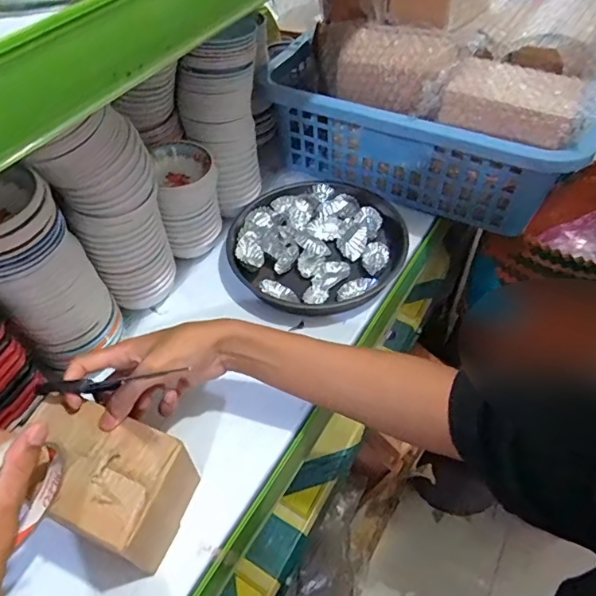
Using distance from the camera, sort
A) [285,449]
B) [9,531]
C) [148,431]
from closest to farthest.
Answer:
[9,531] → [148,431] → [285,449]

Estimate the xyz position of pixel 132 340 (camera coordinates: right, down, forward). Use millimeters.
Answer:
(-145, 37, 423)

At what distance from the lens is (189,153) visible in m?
0.561

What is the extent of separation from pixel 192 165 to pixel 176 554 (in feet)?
1.307

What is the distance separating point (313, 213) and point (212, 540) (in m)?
0.403

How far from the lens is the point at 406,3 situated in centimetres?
62.5

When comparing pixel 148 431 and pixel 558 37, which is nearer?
pixel 148 431

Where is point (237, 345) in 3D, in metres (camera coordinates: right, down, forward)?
(-0.053, 0.041, 0.420)

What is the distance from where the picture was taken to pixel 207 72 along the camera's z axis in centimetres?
53.3

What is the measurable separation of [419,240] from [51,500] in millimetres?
489

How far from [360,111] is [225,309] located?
0.285 metres

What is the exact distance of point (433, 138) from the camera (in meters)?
0.550

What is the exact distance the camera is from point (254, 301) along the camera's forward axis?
0.569 metres

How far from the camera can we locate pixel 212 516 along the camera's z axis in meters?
0.428

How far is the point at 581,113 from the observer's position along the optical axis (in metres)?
0.483

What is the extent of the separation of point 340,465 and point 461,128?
1.342 feet

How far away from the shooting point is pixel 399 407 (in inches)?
16.40

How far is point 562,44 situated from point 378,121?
0.205 metres

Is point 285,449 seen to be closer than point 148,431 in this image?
No

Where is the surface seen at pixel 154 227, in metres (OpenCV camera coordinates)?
(-0.152, -0.075, 0.508)

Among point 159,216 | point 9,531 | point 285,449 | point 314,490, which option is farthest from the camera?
point 314,490

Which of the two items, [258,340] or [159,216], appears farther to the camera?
[159,216]

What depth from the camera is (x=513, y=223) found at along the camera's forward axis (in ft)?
1.976
